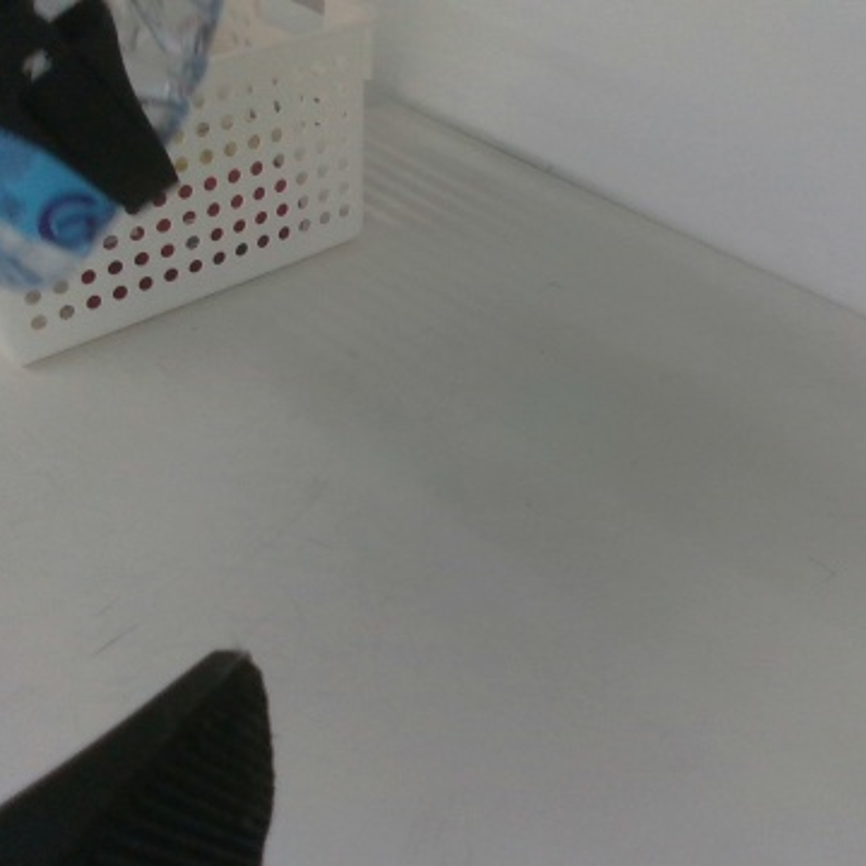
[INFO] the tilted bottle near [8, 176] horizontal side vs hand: left
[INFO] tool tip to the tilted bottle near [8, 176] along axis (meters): 0.261
